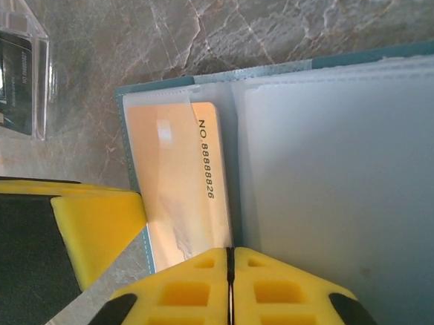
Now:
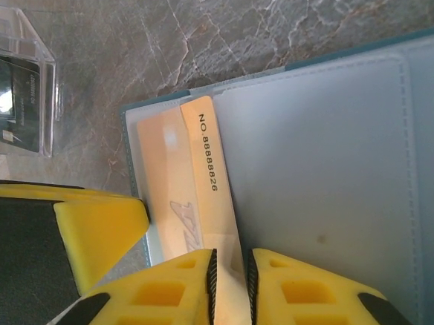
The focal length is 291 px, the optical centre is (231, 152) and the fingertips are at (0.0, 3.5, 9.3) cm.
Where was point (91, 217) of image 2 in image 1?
[88, 212]
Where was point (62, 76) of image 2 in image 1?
[56, 54]
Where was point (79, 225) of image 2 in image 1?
[75, 221]
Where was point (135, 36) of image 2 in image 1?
[139, 12]
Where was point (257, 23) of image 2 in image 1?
out of view
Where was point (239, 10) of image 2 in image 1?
out of view
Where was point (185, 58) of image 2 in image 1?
[196, 37]
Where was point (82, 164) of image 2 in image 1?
[77, 149]
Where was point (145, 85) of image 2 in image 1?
[148, 67]
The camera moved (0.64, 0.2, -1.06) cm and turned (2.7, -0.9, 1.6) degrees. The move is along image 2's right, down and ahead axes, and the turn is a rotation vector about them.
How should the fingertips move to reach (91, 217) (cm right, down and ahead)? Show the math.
Same point in image 1: (88, 212)
Lens distortion: small
With the camera's turn undone = (88, 212) rotated by (-2.7, 0.9, -1.6) degrees = (94, 230)
Disparity in y = 230 - 217 = 13 px
Pixels from centre = 230 - 152 = 78 px
Depth = (focal length · move down - pixels from centre · move ahead) / disparity = (291 · 0.2 - 78 · (-1.06)) / 13 = (58.2 - (-82.68)) / 13 = 140.88 / 13 = 10.8 cm
Right of the camera = (x - centre x) · depth / focal length = (91 - 231) · 10.8 / 291 = -5.2 cm
Down from the camera = (y - centre y) · depth / focal length = (217 - 152) · 10.8 / 291 = 2.4 cm
Offset = (right, down, depth) - fingertips = (-5.2, 2.4, 10.8) - (0.0, 3.5, 9.3) = (-5.2, -1.1, 1.5) cm
Between the fingers? no
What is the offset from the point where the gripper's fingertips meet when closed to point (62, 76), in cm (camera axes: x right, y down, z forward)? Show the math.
Same point in image 1: (56, 54)
Lens distortion: small
With the camera's turn undone = (56, 54) rotated by (-2.7, 0.9, -1.6) degrees = (62, 75)
Disparity in y = 75 - 76 = -1 px, too small to triangulate
Depth by eye ≈ 21.9 cm
Right of the camera ≈ -12.9 cm
Down from the camera ≈ -5.8 cm
Offset = (right, down, depth) - fingertips = (-12.9, -5.8, 21.9) - (0.0, 3.5, 9.3) = (-12.9, -9.3, 12.6) cm
Between the fingers? no
